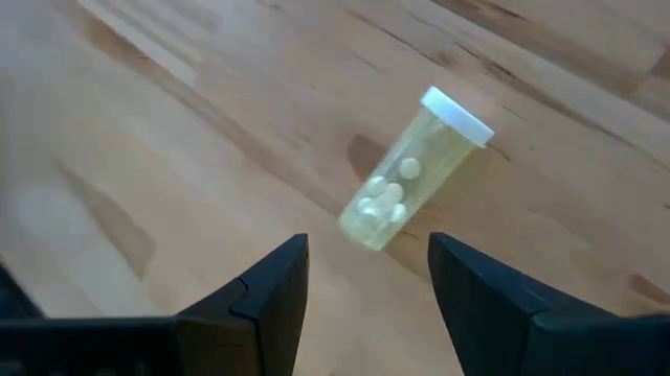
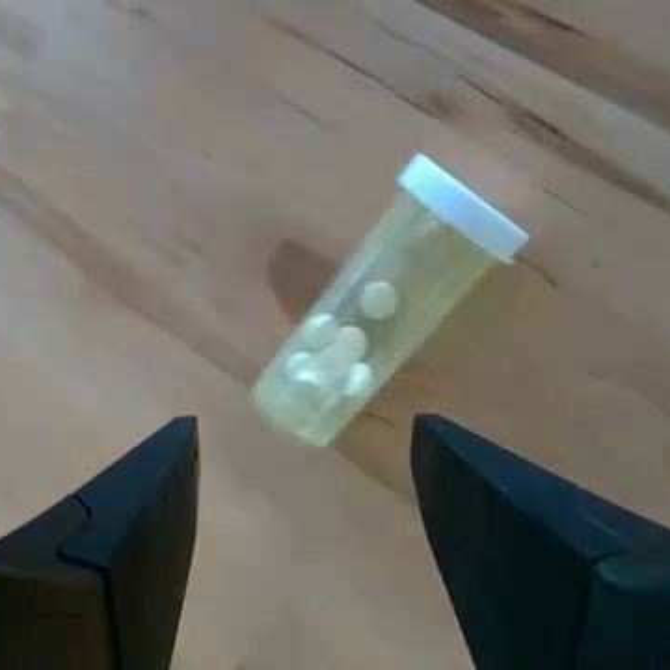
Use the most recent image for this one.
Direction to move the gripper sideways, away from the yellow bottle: left.
